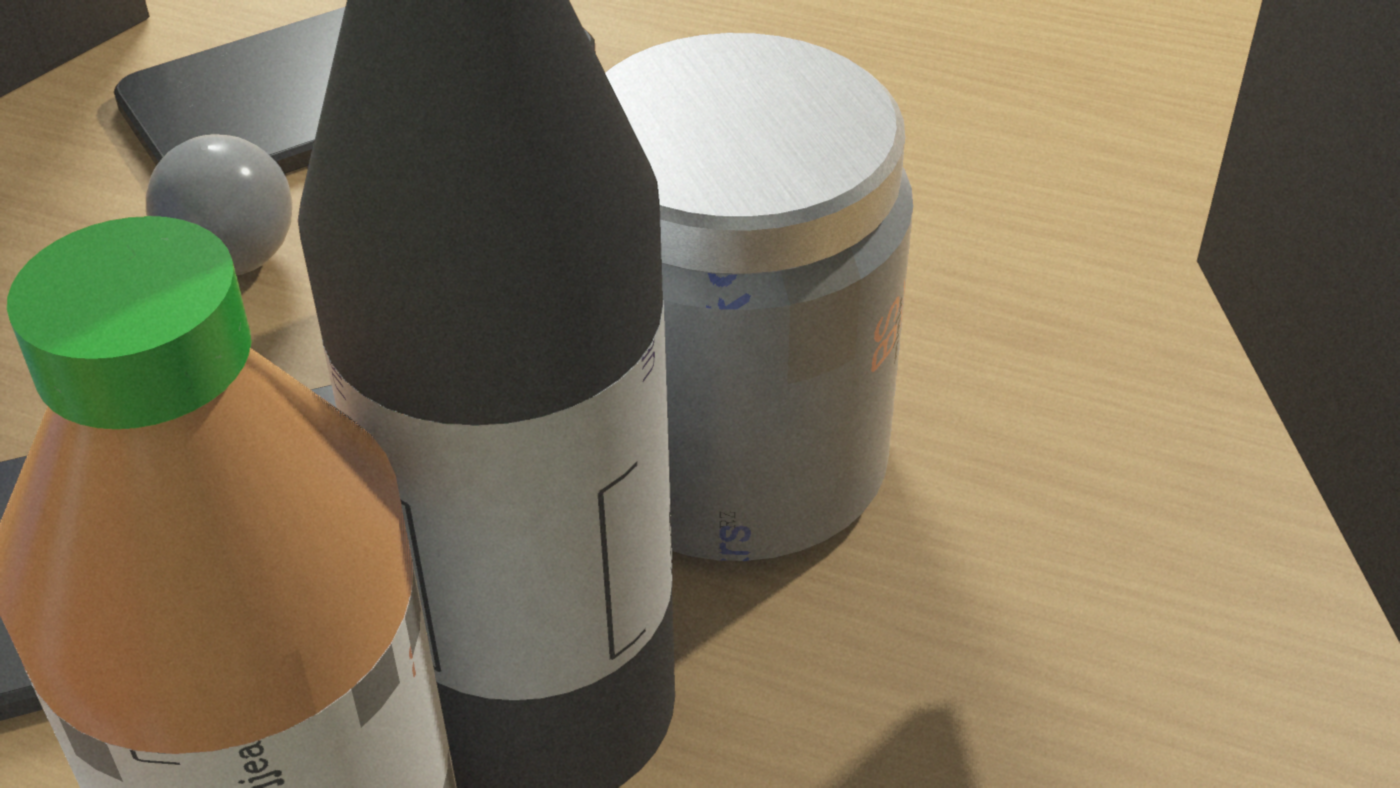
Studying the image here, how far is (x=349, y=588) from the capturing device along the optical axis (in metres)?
0.252

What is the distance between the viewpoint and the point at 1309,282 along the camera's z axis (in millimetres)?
307

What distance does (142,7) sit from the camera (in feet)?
1.902

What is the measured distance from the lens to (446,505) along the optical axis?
291 millimetres

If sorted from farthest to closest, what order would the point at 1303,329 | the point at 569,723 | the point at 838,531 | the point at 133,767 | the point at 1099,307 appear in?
1. the point at 1099,307
2. the point at 838,531
3. the point at 569,723
4. the point at 1303,329
5. the point at 133,767

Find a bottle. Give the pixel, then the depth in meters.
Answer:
[203, 540], 0.238 meters

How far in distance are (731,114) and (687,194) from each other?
0.096 ft

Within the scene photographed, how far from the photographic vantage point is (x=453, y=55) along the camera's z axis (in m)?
0.243

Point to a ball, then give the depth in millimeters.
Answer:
(225, 195), 456 millimeters

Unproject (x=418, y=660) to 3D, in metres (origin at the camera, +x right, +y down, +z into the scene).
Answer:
(-0.047, 0.045, 0.282)

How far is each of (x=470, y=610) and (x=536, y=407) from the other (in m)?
0.053

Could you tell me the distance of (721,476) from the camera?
0.378 m

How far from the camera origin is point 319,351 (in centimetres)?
46.0

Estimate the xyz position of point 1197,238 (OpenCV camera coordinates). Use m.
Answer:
(0.145, -0.045, 0.493)

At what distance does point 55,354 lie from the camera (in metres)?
0.220

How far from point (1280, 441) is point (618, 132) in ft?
0.777

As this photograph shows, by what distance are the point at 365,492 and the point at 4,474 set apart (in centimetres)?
19.8

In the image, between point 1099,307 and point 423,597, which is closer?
point 423,597

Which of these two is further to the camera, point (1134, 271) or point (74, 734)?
point (1134, 271)
